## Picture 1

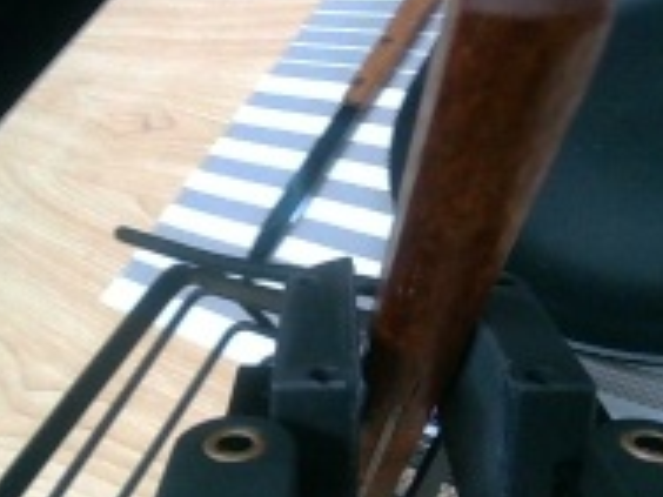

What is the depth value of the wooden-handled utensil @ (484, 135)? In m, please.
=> 0.064
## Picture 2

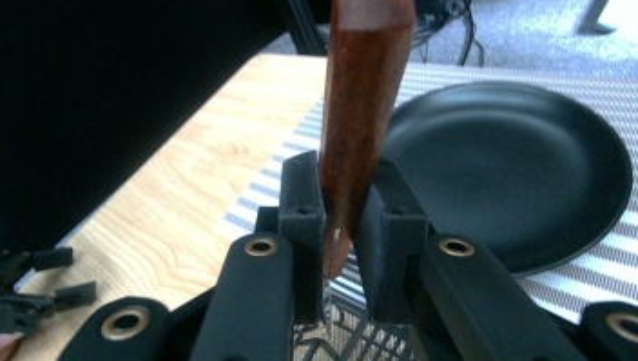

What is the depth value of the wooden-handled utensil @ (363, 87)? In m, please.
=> 0.065
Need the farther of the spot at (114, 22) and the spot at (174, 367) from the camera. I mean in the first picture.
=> spot at (114, 22)
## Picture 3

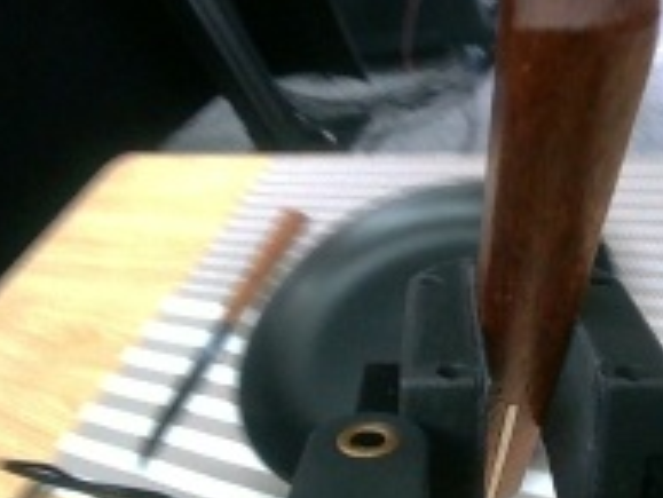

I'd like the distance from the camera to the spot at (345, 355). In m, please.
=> 0.421
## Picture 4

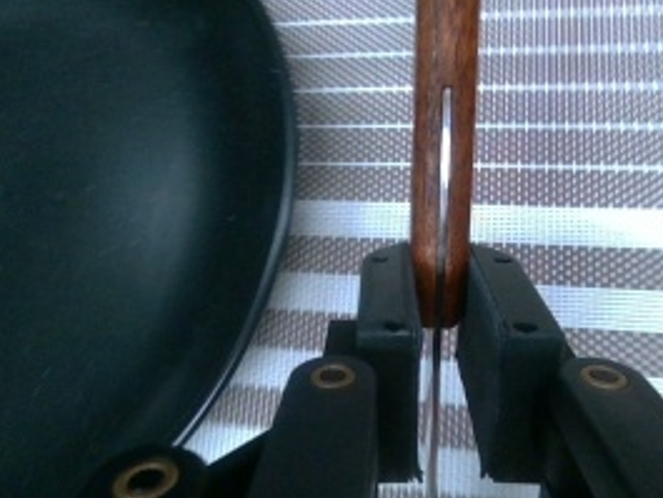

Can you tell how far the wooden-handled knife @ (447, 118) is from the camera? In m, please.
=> 0.088
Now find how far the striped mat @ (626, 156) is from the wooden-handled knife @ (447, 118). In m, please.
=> 0.082
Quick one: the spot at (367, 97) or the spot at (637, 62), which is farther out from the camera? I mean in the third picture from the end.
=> spot at (637, 62)
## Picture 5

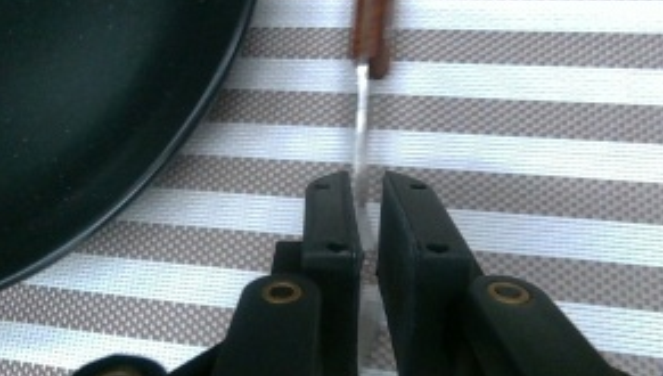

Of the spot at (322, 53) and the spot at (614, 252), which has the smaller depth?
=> spot at (614, 252)
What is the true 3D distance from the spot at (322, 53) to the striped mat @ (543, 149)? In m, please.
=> 0.072
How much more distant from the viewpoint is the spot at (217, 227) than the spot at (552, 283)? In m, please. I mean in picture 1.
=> 0.106
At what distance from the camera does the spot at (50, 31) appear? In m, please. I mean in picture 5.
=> 0.163
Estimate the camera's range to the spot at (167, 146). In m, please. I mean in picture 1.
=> 0.418
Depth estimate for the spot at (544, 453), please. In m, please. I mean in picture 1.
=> 0.076
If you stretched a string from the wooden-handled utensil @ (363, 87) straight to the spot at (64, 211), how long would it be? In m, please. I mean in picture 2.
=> 1.148
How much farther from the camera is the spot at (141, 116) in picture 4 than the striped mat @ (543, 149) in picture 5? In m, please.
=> 0.034
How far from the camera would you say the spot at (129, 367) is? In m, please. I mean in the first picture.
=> 0.330
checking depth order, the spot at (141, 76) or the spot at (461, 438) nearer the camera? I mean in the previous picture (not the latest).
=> spot at (461, 438)
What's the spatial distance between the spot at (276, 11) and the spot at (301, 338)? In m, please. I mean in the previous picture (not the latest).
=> 0.109
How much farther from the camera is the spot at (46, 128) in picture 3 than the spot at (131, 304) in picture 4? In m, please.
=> 1.192
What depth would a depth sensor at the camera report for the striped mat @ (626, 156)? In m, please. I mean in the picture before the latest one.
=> 0.142
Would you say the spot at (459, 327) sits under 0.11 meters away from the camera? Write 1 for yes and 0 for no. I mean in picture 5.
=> 1
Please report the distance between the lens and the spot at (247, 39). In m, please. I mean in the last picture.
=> 0.163
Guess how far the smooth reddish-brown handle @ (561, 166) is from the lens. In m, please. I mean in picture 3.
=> 0.065
